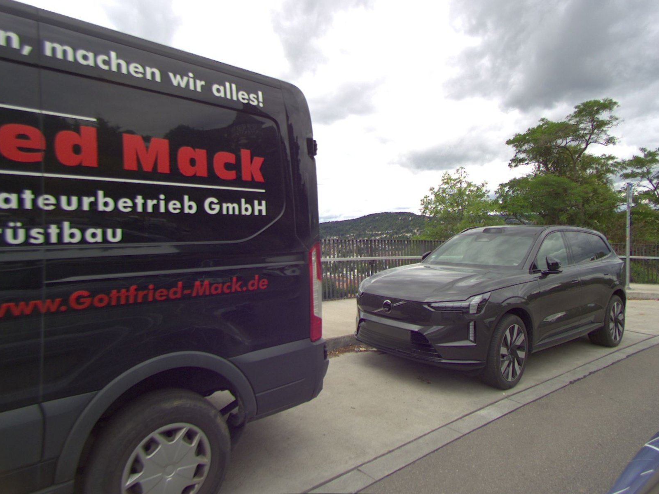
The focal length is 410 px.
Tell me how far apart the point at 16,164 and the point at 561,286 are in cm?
519

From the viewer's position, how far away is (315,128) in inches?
104

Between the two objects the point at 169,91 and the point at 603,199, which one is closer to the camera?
the point at 169,91

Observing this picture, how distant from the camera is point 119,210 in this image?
1.88 meters

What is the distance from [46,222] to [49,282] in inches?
9.3

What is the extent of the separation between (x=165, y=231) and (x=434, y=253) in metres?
4.60

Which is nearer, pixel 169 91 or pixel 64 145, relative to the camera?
pixel 64 145

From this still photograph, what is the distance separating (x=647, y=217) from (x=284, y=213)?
25346mm

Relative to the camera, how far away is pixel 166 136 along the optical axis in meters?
2.03

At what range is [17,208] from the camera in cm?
162

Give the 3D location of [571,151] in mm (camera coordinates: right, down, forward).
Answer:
(12645, -4826, 21342)

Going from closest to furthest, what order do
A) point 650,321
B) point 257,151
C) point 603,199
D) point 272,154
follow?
point 257,151
point 272,154
point 650,321
point 603,199

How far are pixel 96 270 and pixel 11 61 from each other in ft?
2.87

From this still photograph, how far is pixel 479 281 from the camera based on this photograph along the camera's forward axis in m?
4.15

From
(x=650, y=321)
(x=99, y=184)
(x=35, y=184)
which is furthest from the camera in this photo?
(x=650, y=321)

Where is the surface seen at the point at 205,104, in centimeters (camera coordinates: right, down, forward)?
(-65, -72, 213)

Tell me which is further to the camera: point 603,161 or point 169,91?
point 603,161

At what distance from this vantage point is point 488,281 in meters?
4.28

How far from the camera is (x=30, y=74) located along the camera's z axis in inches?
66.2

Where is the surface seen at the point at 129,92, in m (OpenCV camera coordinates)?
(-0.95, -0.71, 1.93)

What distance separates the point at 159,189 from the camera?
1977 mm

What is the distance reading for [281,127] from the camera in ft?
7.99

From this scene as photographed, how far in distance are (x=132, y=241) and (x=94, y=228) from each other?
169 millimetres
